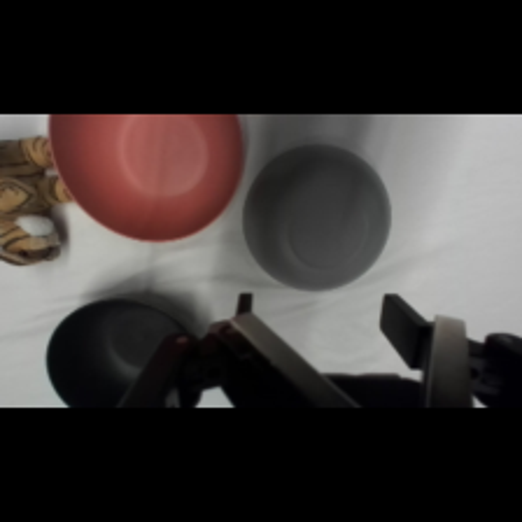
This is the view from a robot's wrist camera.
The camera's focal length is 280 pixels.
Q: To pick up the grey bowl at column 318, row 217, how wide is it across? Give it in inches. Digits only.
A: 6.0
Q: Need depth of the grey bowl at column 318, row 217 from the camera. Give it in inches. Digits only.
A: 10.9
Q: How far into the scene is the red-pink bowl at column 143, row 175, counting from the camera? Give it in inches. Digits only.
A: 12.3
